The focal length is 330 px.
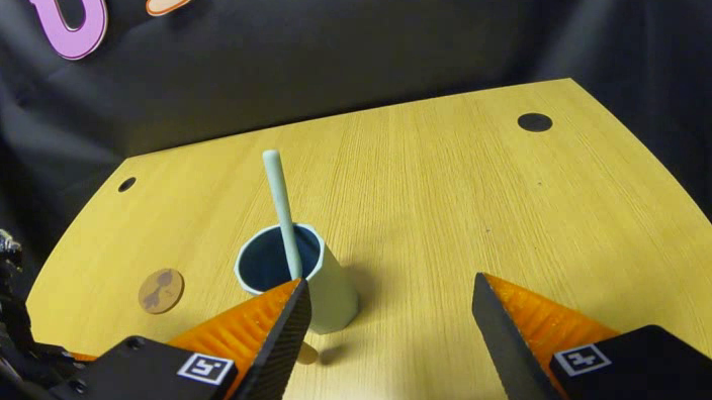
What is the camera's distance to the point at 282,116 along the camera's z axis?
62.7 cm

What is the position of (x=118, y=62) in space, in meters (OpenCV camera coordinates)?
(-0.523, -0.296, 0.494)

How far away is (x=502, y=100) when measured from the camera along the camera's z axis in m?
0.507

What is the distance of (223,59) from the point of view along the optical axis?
0.525 metres

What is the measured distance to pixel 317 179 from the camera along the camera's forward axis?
478mm

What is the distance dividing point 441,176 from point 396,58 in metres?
0.277

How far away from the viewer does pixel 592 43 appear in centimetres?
45.4

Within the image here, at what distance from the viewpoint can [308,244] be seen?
279mm

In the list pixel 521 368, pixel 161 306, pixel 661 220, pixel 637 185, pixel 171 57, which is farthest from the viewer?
pixel 171 57

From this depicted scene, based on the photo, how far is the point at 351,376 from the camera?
248 mm

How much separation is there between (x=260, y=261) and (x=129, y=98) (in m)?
0.596

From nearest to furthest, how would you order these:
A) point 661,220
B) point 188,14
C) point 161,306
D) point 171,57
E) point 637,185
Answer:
point 661,220, point 637,185, point 161,306, point 188,14, point 171,57

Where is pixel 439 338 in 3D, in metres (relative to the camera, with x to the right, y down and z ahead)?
(0.068, 0.141, 0.255)

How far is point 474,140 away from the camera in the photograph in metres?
0.446

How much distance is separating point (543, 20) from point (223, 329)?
672 millimetres

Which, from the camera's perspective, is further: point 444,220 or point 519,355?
point 444,220

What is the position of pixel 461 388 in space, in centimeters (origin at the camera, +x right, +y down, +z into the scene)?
(7.8, 18.0, 21.3)

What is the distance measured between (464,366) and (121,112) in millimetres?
818

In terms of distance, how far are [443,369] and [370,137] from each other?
408mm

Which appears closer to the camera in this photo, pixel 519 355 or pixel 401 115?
pixel 519 355

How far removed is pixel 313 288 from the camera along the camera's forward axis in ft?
0.759

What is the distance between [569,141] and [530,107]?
0.401 feet

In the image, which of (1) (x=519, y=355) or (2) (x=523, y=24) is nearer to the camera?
(1) (x=519, y=355)
